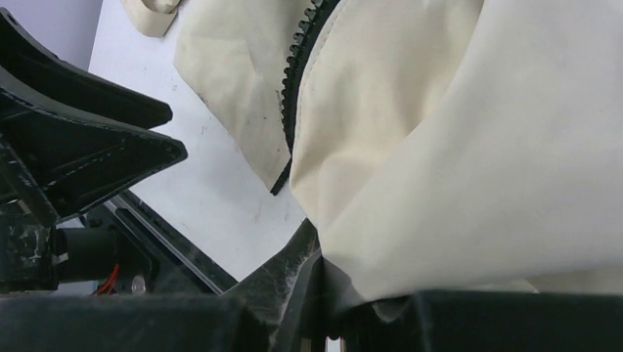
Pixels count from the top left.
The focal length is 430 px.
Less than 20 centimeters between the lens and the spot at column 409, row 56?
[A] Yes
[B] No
A
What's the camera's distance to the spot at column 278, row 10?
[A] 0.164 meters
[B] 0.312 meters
B
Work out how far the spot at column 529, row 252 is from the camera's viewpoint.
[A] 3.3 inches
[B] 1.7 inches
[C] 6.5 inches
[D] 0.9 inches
A
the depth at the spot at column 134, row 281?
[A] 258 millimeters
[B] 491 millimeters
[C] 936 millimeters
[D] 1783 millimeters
B
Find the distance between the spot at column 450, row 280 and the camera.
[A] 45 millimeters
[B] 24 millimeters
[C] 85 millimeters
C
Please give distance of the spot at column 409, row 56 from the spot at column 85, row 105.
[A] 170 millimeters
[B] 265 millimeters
B
